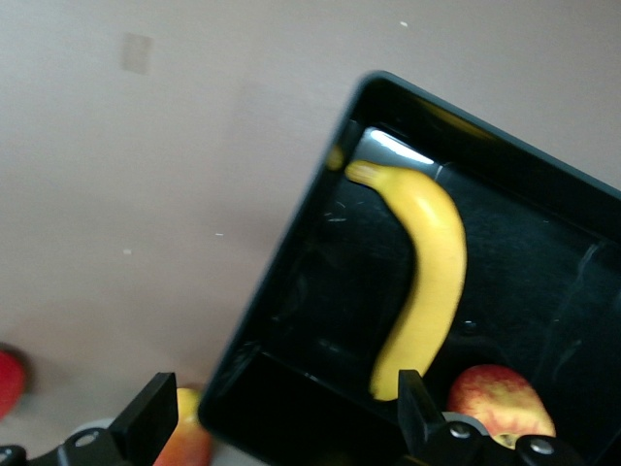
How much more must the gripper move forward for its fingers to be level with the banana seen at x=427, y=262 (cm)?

around 10.9 cm

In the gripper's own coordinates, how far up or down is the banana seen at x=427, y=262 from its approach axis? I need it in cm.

3.5 cm up

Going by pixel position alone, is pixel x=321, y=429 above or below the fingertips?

below

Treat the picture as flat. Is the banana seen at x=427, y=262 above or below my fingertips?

above

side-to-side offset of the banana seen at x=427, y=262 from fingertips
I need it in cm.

9.2 cm to the right

